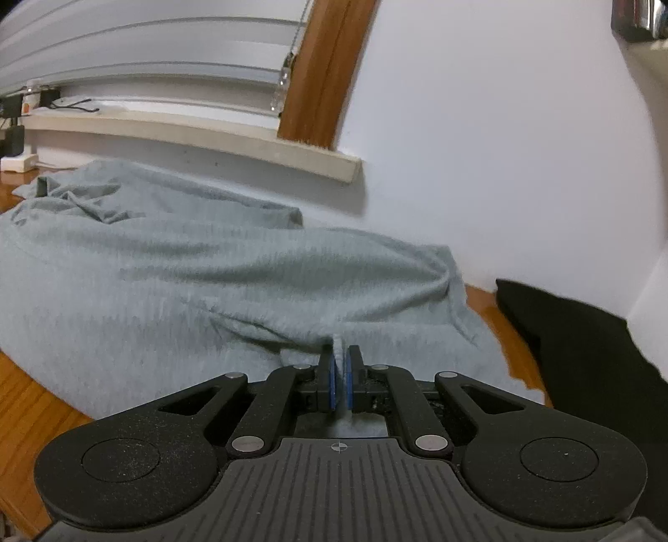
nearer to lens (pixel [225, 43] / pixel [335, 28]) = pixel [335, 28]
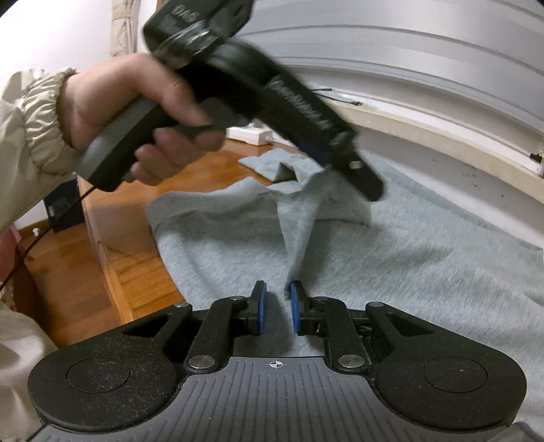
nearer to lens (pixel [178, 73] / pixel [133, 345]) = pixel [133, 345]
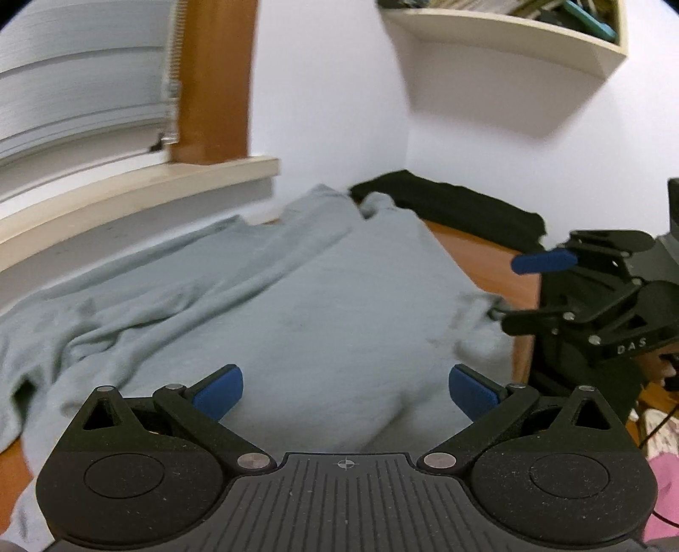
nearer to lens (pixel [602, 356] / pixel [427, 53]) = pixel [602, 356]
